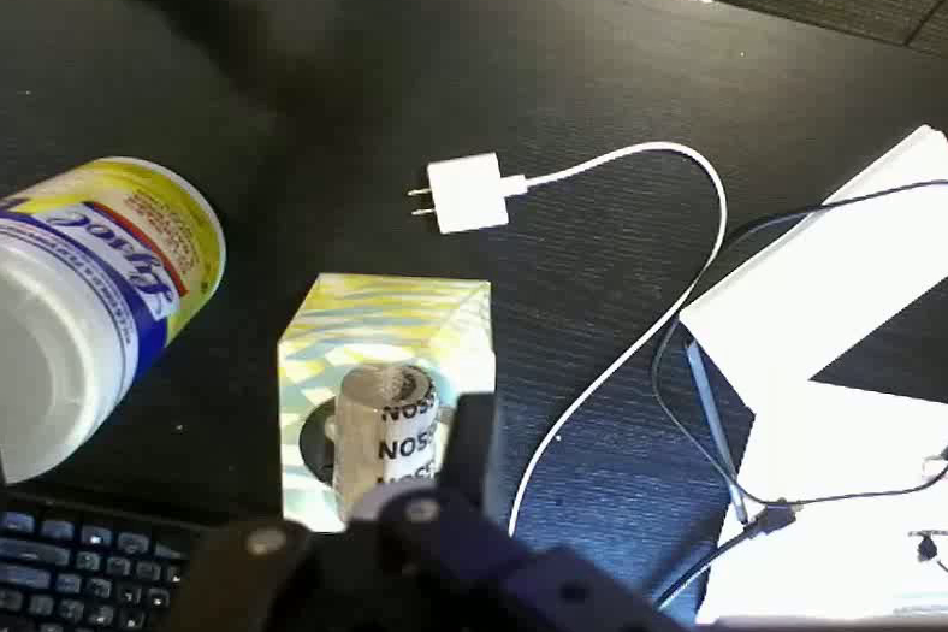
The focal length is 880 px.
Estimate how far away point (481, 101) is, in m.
0.545
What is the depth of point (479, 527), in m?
0.112
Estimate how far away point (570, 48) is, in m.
0.542
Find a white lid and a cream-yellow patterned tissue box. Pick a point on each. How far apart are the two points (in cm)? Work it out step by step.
White lid: at (48, 348), depth ~ 37.0 cm
Cream-yellow patterned tissue box: at (374, 318), depth ~ 49.9 cm
Offset across the image ~ 10.7 cm
Depth offset = 49.9 - 37.0 = 12.9 cm
Total distance = sqrt(offset across the image**2 + depth offset**2) = sqrt(10.7**2 + 12.9**2) = 16.8 cm
